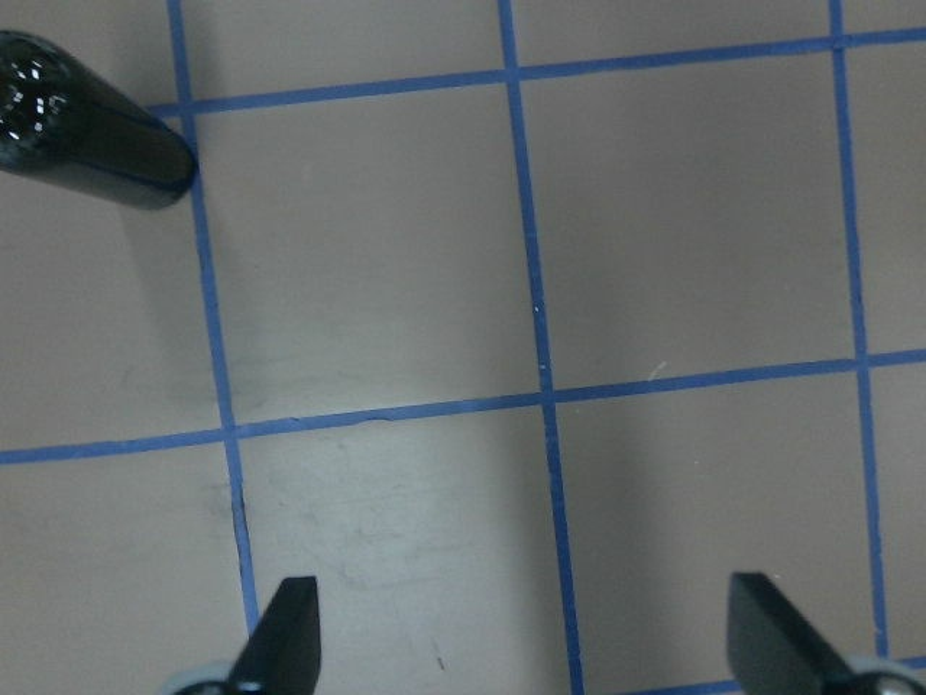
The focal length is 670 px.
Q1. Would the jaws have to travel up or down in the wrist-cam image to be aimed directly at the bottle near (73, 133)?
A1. Up, as the camera sees it.

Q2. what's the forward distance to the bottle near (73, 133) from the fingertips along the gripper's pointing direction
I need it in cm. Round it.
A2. I'd say 20 cm.

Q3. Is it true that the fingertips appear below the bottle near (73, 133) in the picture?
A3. Yes.

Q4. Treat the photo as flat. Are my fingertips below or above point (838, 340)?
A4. In the photo, the fingertips are below point (838, 340).

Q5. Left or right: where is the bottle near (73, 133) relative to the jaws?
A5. left

